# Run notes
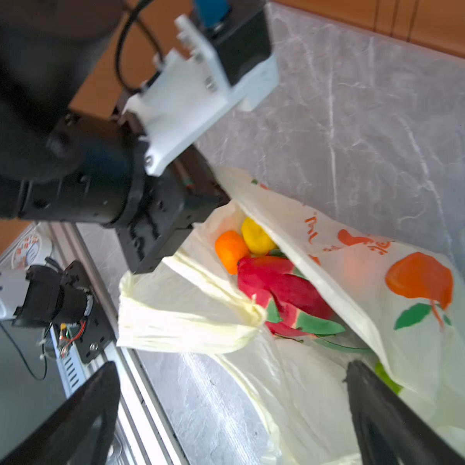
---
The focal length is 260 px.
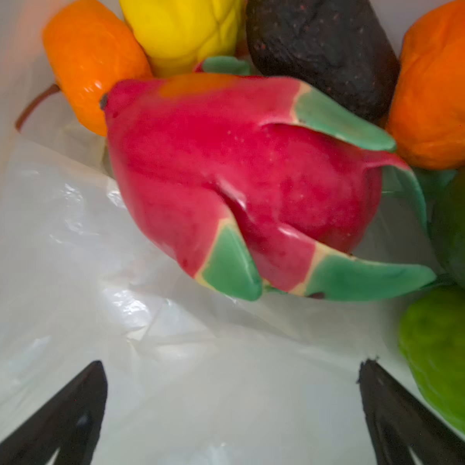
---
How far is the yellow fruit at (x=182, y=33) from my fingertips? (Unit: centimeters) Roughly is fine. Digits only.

14

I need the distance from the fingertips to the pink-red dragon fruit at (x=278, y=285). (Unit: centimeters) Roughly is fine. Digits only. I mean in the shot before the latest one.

22

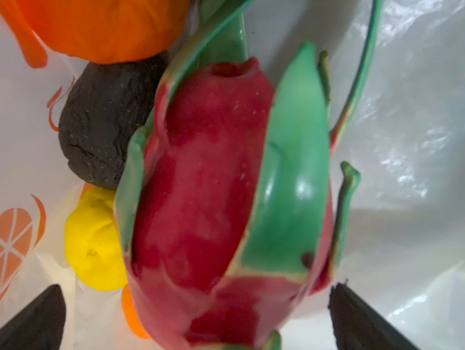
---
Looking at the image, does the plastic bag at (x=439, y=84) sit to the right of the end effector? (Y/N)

Y.

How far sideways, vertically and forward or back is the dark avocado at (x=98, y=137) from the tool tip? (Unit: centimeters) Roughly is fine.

5 left, 3 up, 6 forward

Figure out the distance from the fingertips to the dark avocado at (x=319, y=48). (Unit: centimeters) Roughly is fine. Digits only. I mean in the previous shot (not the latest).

14

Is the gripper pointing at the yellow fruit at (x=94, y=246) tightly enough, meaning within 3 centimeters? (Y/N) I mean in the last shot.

N.

